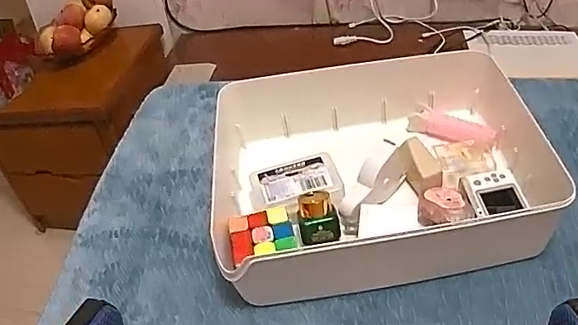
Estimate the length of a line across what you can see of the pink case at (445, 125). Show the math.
Actual size ≈ 10.3 cm
Opposite edges: (411, 116), (495, 140)
Size in pixels = √((495 − 411)² + (140 − 116)²) = 87 px
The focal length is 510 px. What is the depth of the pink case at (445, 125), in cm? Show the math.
Distance from the camera = focal length × actual size / size in pixels = 510 × 10.3 / 87 = 60.4 cm
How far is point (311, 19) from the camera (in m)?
1.43
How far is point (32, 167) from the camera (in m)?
1.20
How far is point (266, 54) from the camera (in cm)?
133.4
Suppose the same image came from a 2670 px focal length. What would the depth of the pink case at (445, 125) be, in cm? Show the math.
Distance from the camera = focal length × actual size / size in pixels = 2670 × 10.3 / 87 = 316.1 cm
